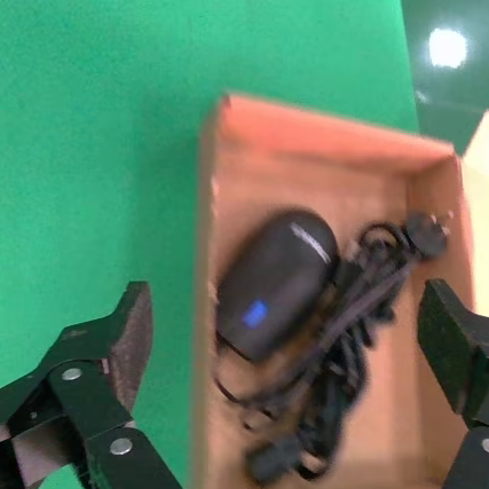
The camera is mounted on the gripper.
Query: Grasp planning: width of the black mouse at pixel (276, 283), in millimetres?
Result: 60 millimetres
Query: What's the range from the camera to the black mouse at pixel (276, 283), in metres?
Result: 0.303 metres
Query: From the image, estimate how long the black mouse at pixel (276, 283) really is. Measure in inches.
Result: 4.0 inches
